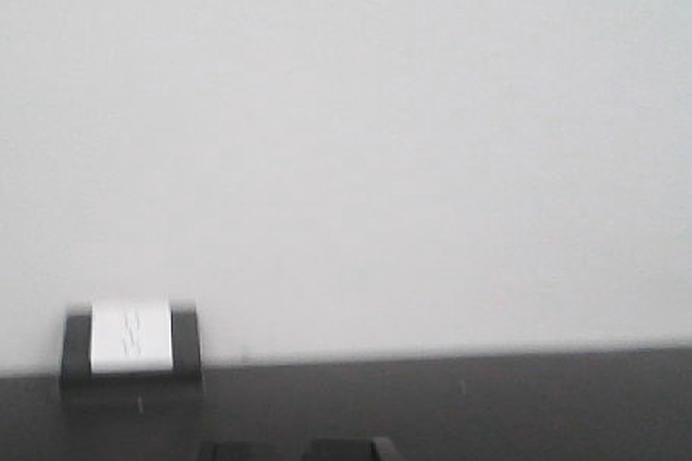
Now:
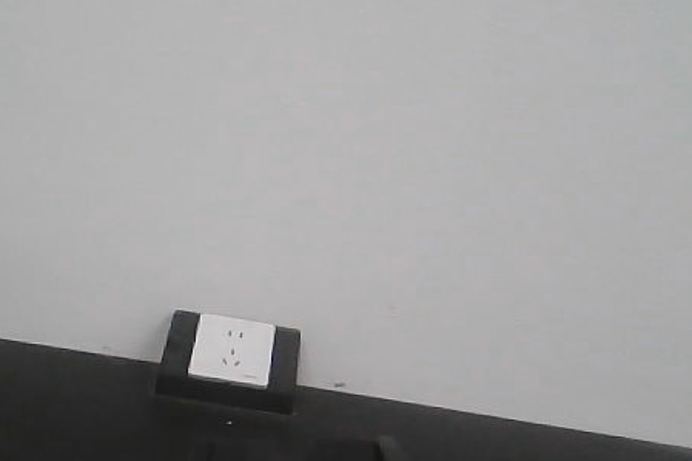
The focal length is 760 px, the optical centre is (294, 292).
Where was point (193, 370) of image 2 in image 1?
[96, 367]
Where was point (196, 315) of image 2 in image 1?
[88, 308]
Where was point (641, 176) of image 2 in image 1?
[475, 100]
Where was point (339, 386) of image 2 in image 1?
[243, 350]
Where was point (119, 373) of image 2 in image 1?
[19, 381]
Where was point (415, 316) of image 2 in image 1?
[300, 269]
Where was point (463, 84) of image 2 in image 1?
[297, 40]
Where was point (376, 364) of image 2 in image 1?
[273, 323]
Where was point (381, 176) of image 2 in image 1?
[240, 140]
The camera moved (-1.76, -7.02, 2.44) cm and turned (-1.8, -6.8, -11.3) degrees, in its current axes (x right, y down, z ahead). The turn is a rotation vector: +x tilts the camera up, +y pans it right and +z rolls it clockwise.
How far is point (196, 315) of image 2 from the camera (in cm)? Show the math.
In image 1: (88, 308)
Lens distortion: small
Without the rotation = (88, 308) rotated by (1.8, 6.8, 11.3) degrees = (185, 253)
Disparity in y = 253 - 315 = -62 px
Pixels from centre = 253 - 292 = -39 px
Depth = (focal length × move down - pixels from centre × move ahead) / disparity = (760 × (-7.02) - (-39) × 2.44) / (-62) = (-5335.2 - (-95.16)) / (-62) = -5240.04 / (-62) = 84.5 cm
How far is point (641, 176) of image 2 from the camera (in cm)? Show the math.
In image 1: (475, 100)
Lens distortion: small
Without the rotation = (475, 100) rotated by (1.8, 6.8, 11.3) degrees = (614, 117)
Disparity in y = 117 - 176 = -59 px
Pixels from centre = 117 - 292 = -175 px
Depth = (focal length × move down - pixels from centre × move ahead) / disparity = (760 × (-7.02) - (-175) × 2.44) / (-59) = (-5335.2 - (-427)) / (-59) = -4908.2 / (-59) = 83.2 cm
